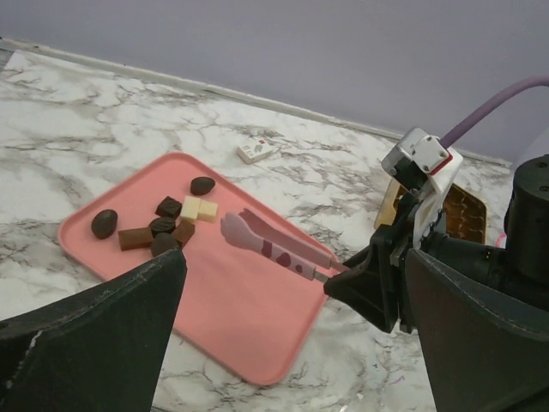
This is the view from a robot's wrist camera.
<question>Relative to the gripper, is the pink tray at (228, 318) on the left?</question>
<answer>yes</answer>
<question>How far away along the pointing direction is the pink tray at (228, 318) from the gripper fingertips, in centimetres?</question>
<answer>10.2 centimetres</answer>
